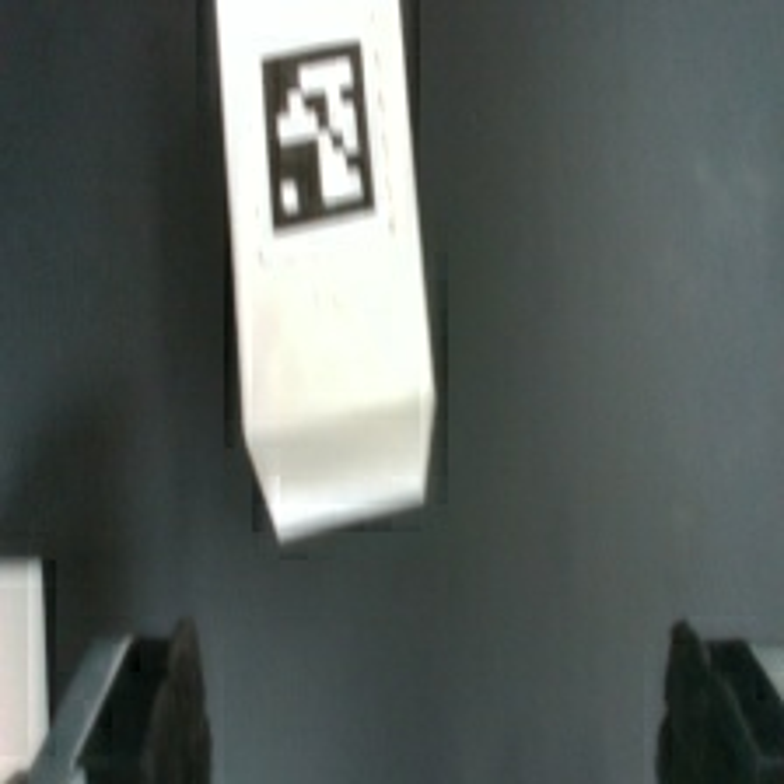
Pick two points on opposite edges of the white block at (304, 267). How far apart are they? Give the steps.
True size ≈ 3.2 cm
Endpoints: (237, 272), (418, 260)
Size in the image = √((418 - 237)² + (272 - 260)²) = 181 px
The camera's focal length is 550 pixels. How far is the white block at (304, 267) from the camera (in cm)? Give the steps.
Depth = focal length × true size / size in the image = 550 × 3.2 / 181 = 9.7 cm
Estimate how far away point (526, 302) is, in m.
0.139
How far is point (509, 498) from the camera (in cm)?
13.4
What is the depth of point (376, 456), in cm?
11.3
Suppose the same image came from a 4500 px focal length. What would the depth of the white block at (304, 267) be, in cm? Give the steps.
Depth = focal length × true size / size in the image = 4500 × 3.2 / 181 = 79.6 cm
